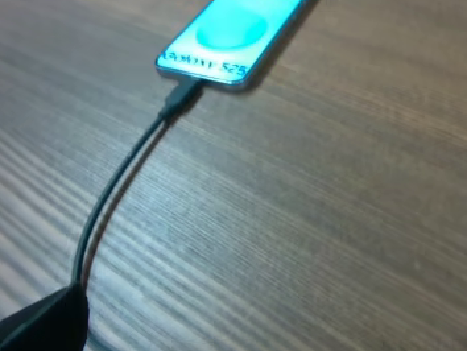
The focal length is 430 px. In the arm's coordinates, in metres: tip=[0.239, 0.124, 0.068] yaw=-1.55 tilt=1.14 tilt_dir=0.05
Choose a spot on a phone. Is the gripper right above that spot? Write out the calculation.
Phone: pixel (217, 53)
Where the gripper would land: below the image
Offset right in the image ≈ -0.056 m
Offset up in the image ≈ 0.197 m
Image right, in the arm's axes = (cos(yaw), sin(yaw)) = (cos(-1.55), sin(-1.55)) = (0.021, -1.000)
Image up, in the arm's axes = (-sin(yaw), cos(yaw)) = (1.000, 0.021)
Move = offset right × image right + offset up × image up = -0.056 × (0.021, -1.000) + 0.197 × (1.000, 0.021) = (0.196, 0.060) m
Goal = tip + move = (0.239, 0.124) + (0.196, 0.060) = (0.435, 0.184) m
Length of the move = √(0.196² + 0.060²) = 0.205 m
Lined up (within 0.02 m)? 0.205 ≥ 0.02, so no
